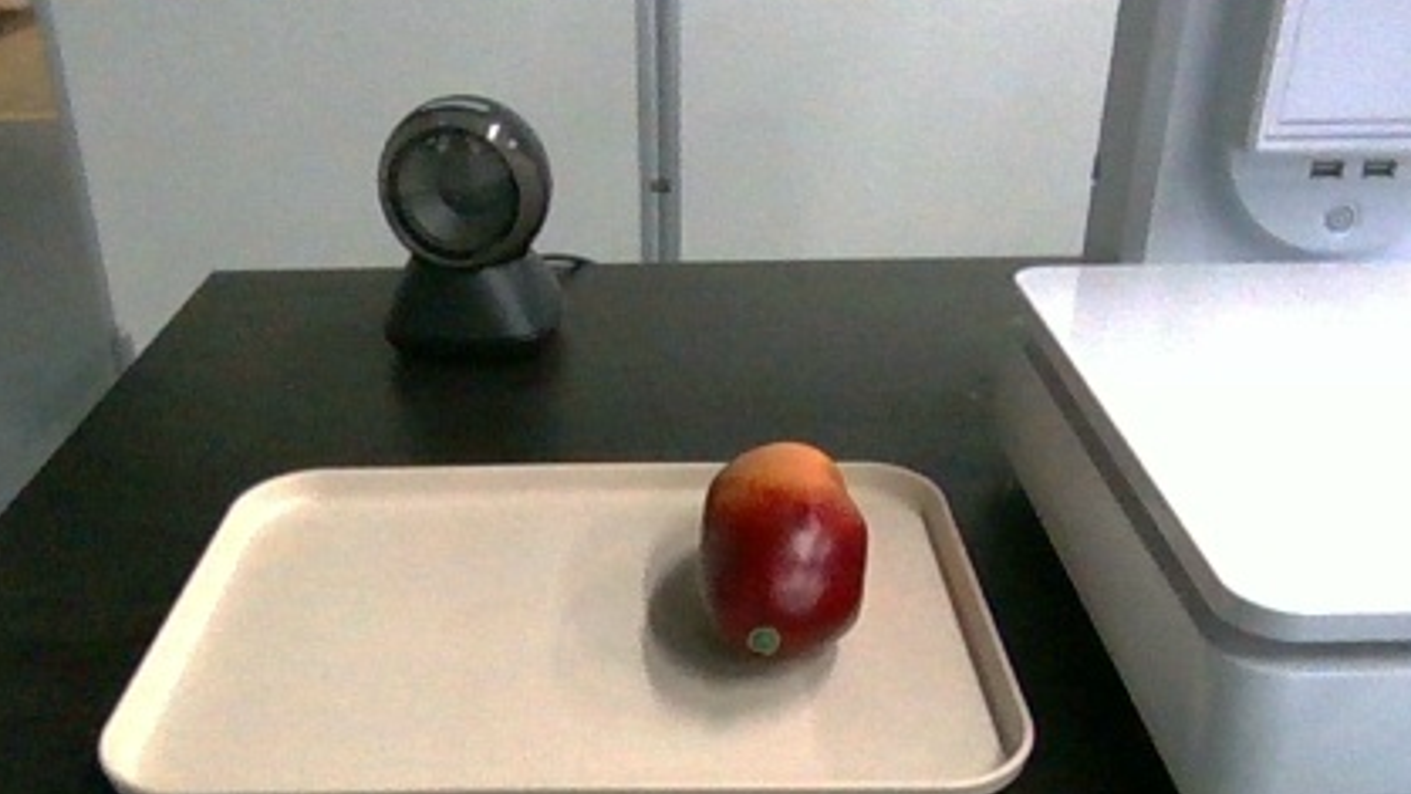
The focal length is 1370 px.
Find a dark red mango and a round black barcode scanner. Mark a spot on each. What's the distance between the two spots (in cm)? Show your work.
Dark red mango: at (788, 549), depth ≈ 46.5 cm
Round black barcode scanner: at (467, 217), depth ≈ 72.8 cm
Gap across the image ≈ 23.5 cm
Depth gap = 72.8 − 46.5 = 26.3 cm
Distance = √(gap across the image² + depth gap²) = √(23.5² + 26.3²) = 35.3 cm
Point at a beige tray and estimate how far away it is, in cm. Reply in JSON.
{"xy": [430, 663], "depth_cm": 50.0}
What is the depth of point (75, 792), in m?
0.444
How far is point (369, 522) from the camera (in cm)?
59.0
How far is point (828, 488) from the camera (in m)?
0.493
